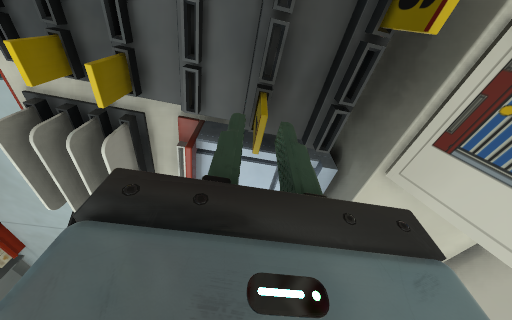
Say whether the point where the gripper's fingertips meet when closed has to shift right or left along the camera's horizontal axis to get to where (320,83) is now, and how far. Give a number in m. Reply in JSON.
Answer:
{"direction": "right", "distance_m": 0.053}

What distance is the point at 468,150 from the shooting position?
0.128m

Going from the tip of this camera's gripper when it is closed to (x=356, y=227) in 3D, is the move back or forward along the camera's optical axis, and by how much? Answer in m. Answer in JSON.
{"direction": "back", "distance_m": 0.088}

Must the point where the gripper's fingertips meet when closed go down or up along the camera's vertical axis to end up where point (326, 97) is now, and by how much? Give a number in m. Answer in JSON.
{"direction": "up", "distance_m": 0.029}

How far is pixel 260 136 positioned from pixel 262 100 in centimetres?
3.2

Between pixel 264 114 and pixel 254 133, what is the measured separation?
0.032 m

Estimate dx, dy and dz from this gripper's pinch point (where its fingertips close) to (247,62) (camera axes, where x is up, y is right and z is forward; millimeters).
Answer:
(64, -12, 21)

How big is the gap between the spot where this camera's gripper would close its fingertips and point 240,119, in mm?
22

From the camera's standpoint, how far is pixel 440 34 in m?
0.139

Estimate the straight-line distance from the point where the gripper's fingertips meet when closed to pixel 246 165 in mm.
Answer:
98

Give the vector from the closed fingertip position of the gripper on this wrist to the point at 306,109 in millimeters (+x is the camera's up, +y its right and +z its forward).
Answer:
(24, 45, 33)

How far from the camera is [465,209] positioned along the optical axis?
0.133 meters

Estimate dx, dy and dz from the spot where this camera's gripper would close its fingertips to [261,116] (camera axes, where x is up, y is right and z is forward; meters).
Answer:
(0.005, 0.000, -0.020)

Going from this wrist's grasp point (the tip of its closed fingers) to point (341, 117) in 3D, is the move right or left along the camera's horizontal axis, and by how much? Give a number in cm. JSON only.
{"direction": "right", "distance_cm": 7.0}

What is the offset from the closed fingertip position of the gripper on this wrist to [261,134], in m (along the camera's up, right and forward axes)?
(-0.006, 0.000, -0.011)

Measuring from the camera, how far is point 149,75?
0.635 feet

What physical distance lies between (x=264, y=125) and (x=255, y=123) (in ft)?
0.116

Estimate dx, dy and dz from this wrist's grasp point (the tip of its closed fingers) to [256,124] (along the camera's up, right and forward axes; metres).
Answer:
(0.004, -0.003, 0.005)

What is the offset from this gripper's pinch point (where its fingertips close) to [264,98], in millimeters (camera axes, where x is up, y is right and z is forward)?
(26, 3, 5)

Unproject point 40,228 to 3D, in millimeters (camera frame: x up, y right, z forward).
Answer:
(-695, -2186, 1927)
